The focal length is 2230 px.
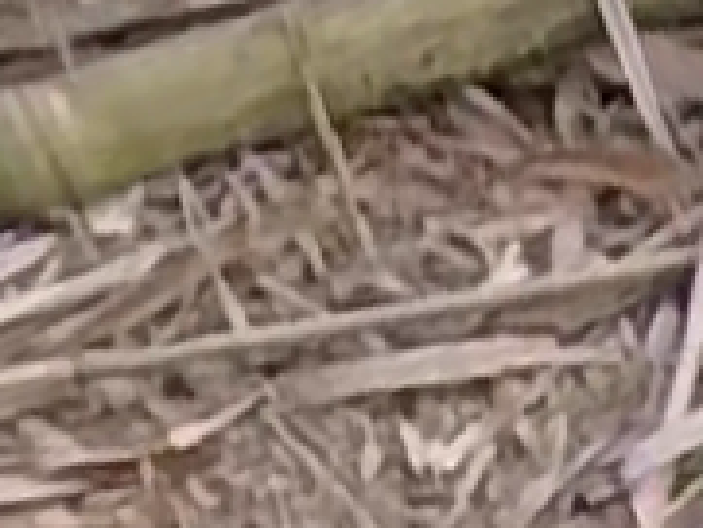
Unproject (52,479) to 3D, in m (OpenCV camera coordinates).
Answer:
(-0.127, 0.092, 0.980)

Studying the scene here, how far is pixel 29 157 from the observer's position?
1.069 metres

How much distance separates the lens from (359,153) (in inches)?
43.90

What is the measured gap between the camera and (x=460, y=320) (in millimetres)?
1023

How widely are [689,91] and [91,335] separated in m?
0.318

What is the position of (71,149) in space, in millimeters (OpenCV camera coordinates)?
(-131, -54, 1067)

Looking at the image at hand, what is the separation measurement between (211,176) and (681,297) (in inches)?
9.29

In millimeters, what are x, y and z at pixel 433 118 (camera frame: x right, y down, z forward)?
(41, -74, 1128)

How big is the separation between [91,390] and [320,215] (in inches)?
6.38

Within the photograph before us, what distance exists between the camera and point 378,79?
1093 millimetres

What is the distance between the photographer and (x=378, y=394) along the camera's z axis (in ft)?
3.328

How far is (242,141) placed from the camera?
3.584ft

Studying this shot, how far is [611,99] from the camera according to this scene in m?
1.093

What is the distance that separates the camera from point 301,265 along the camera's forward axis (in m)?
1.077

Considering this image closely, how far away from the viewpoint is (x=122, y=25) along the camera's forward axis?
1124 mm
